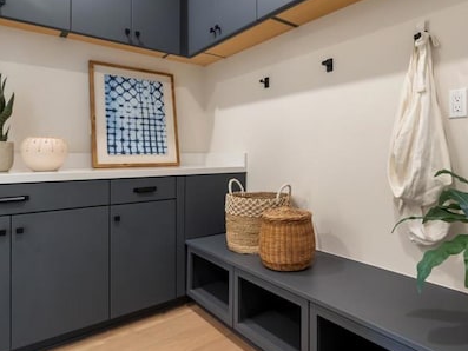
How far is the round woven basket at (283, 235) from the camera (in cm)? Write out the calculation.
Endpoints: (286, 206), (286, 271)
Actual span ~ 31.5 cm
Span in pixels = 271 - 206 = 65 px
Focal length ~ 330 px
Depth = focal length * actual span / span in pixels = 330 * 31.5 / 65 = 159.9 cm
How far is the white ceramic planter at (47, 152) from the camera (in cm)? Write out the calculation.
Endpoints: (20, 153), (68, 153)
Actual span ~ 26.9 cm
Span in pixels = 68 - 20 = 48 px
Depth = focal length * actual span / span in pixels = 330 * 26.9 / 48 = 184.9 cm
